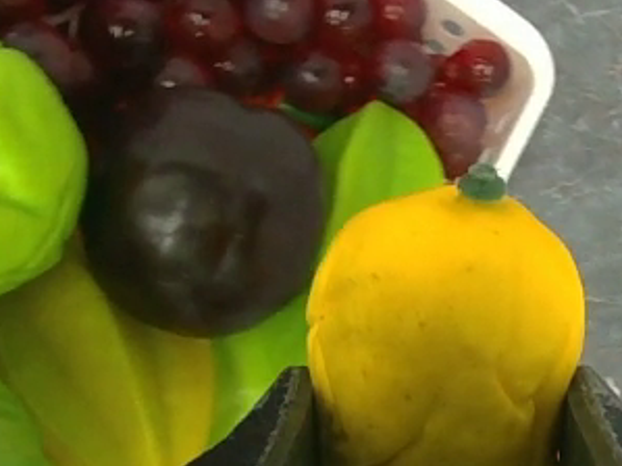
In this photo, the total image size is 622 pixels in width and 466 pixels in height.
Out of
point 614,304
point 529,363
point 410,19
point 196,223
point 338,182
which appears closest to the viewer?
point 529,363

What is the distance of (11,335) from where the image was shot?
22.3 centimetres

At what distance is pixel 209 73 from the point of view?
262mm

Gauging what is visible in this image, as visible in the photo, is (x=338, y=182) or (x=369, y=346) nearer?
(x=369, y=346)

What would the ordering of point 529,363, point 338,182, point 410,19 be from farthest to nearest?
1. point 410,19
2. point 338,182
3. point 529,363

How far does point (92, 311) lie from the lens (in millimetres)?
227

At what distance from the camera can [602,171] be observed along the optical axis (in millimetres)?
395

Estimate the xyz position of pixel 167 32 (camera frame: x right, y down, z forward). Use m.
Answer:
(-0.038, -0.055, 0.260)

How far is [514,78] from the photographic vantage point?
300 millimetres

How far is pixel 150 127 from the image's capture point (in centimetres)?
22.5

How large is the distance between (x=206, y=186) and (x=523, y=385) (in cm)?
11.6

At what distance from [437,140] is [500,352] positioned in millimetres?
170

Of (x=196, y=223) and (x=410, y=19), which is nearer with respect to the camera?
(x=196, y=223)

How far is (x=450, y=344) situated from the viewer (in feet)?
0.388

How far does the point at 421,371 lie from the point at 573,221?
0.287m

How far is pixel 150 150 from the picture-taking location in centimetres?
22.2

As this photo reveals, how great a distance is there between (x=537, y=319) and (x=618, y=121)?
31.0cm

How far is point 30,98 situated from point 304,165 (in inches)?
2.59

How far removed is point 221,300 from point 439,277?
0.111m

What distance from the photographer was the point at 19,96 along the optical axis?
0.634 ft

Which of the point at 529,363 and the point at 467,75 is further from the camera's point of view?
the point at 467,75

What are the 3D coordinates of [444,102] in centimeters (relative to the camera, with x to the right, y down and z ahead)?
(4.2, -4.1, 28.3)

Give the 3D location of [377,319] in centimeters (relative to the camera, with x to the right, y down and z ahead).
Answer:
(0.9, 1.2, 12.1)
